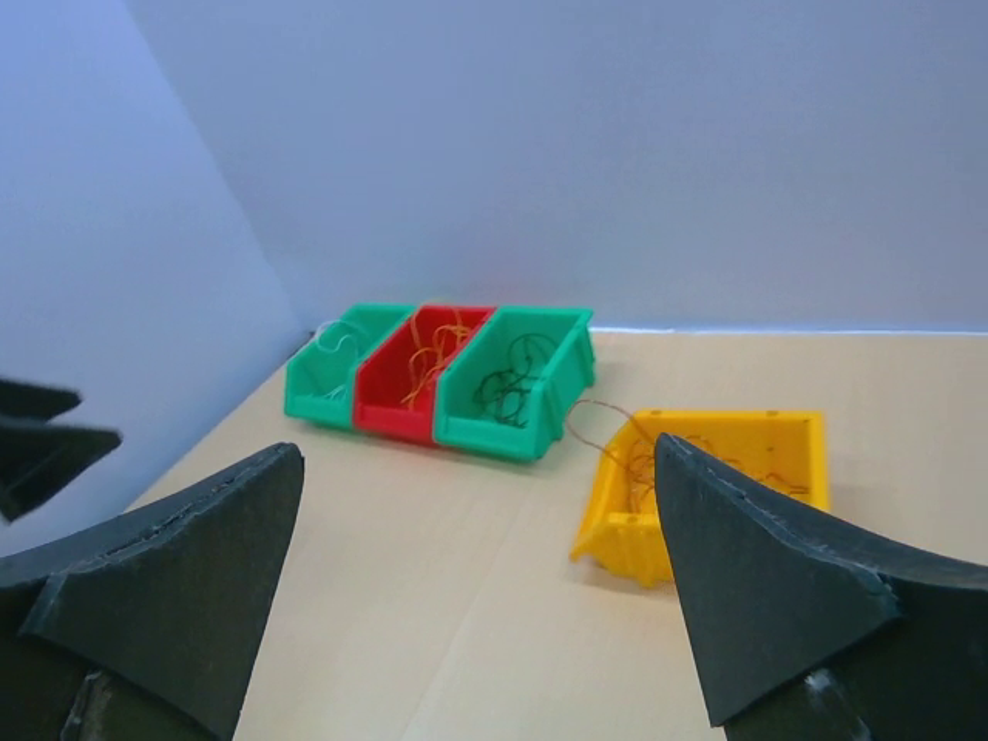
Q: At what distance from the camera does the yellow bin at (777, 446) appear?
Options: 101 mm | 469 mm | 218 mm | 47 mm
A: 469 mm
Q: The yellow bin at (777, 446), left or right of the fingertips, and how much?
Options: 223 mm to the left | 223 mm to the right
A: 223 mm to the right
